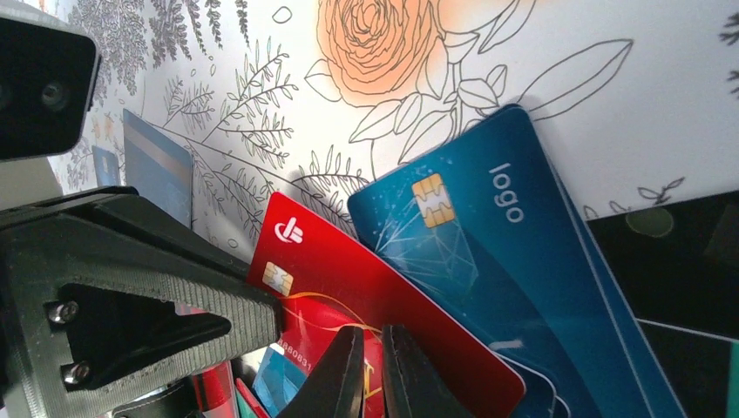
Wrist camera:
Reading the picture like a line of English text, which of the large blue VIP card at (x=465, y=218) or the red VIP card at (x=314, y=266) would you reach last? the large blue VIP card
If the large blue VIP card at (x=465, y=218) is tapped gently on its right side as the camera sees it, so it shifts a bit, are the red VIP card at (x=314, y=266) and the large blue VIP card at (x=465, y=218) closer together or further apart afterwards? closer together
